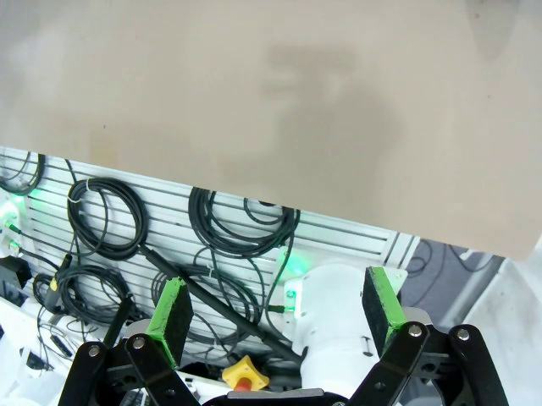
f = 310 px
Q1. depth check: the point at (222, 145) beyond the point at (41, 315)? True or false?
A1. False.

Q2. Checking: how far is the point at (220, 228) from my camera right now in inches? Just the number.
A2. 20.6

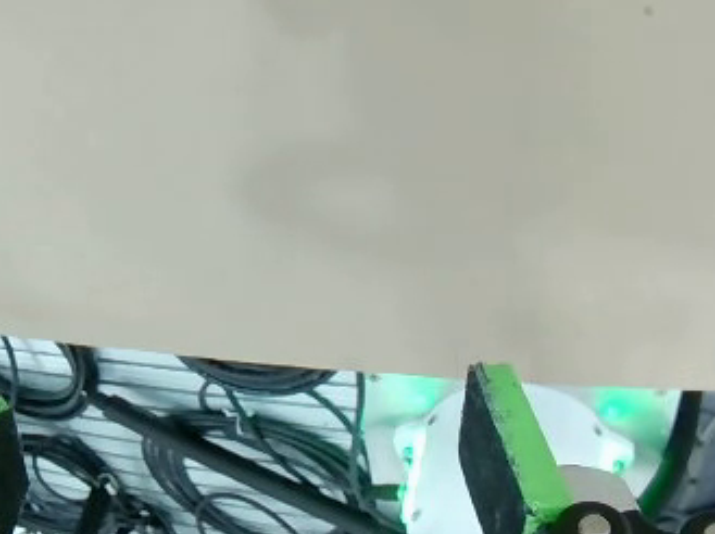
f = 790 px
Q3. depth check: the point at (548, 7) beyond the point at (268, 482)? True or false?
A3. False.

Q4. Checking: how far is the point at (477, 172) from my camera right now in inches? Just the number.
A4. 11.6

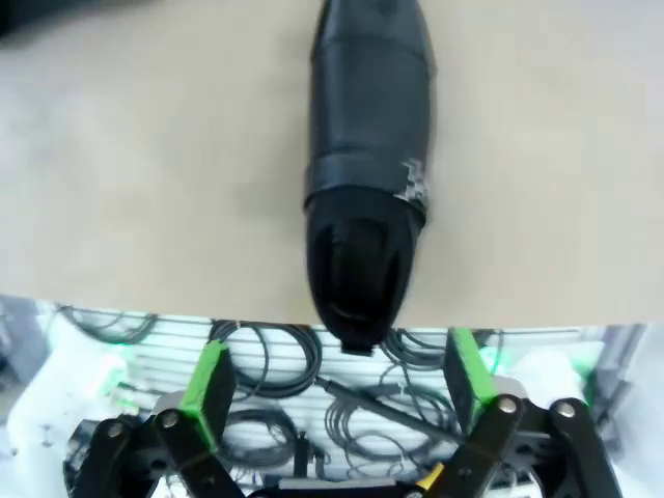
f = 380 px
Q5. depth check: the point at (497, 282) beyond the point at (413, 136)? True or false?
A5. True.

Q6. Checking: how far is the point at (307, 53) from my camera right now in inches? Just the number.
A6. 9.8

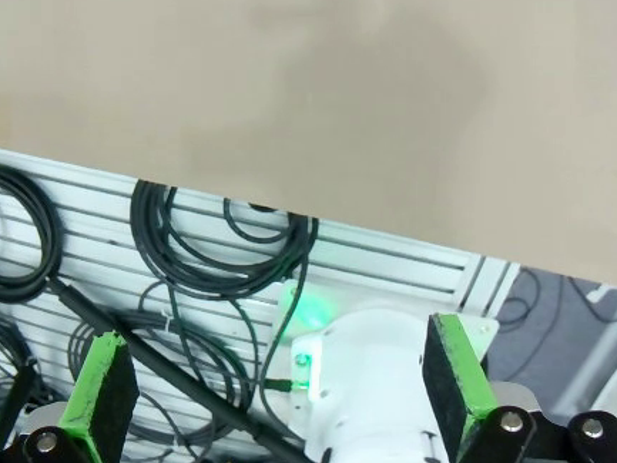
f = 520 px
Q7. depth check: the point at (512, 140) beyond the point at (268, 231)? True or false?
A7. False.

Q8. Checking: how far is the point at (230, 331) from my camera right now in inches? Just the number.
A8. 22.4

